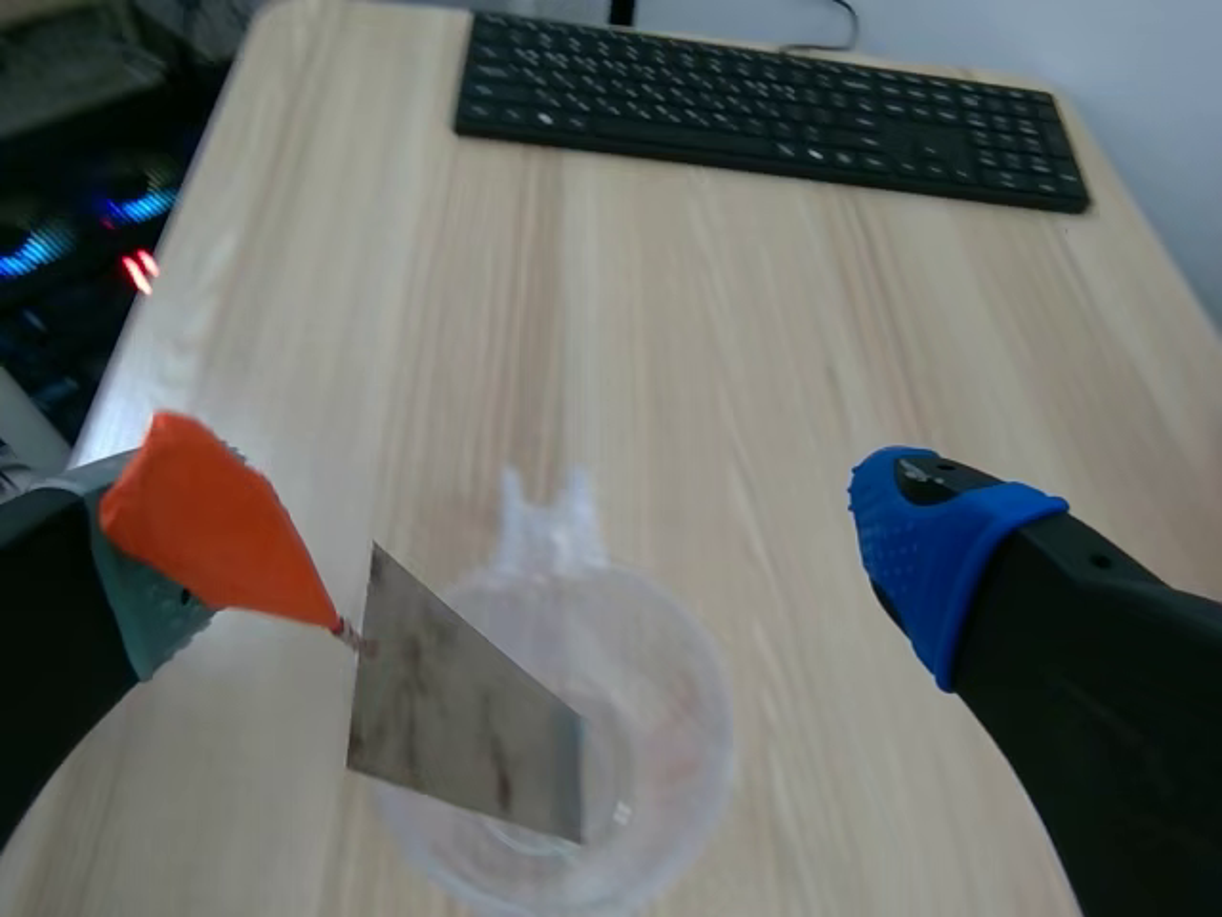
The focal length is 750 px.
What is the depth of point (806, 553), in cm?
32.3
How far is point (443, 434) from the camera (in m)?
0.331
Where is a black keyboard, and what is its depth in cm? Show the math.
Location: (764, 107)
Edge pixels: (463, 73), (1069, 150)
Span in pixels = sqrt((1069 - 463)^2 + (150 - 73)^2) = 611 px
Real span ≈ 40.6 cm
Distance = focal length * real span / span in pixels = 750 * 40.6 / 611 = 49.8 cm
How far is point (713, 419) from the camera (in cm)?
35.6
